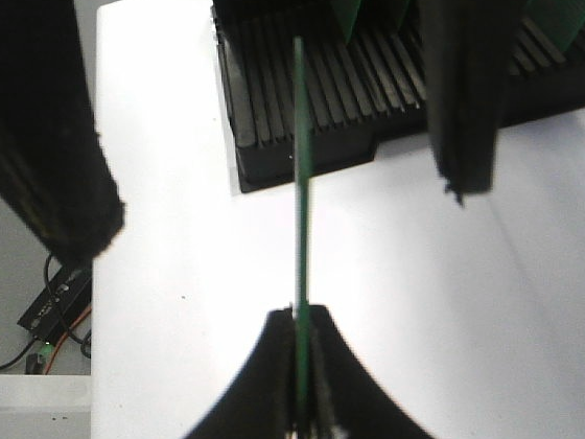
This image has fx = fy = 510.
1. What's the range from the camera to the spot at [194, 270] (cm)? Reply in plain English.
Estimated at 32.7cm.
2. Kindly provide the distance between the spot at [277, 438] and the spot at [328, 61]. (in cm) Reply in plain English.
Roughly 32.2cm.
3. Does the spot at [504, 375] or the spot at [328, 61] sit farther from the camera? Reply in plain English.
My answer is the spot at [328, 61].
4. Which of the spot at [135, 209] and the spot at [277, 438] is the camera farther from? Reply in plain English.
Farther: the spot at [135, 209]
5. Tell me the distance between the camera and the spot at [345, 403]. (in cm) Reply in plain English.
7.7cm, roughly.
6. Work out how far the spot at [575, 312] is from the camera's viewpoint. (in cm) Reply in plain English.
Estimated at 27.7cm.
7. how far away is the spot at [194, 270] from the spot at [575, 312]
(in cm) Reply in plain English.
21.8cm
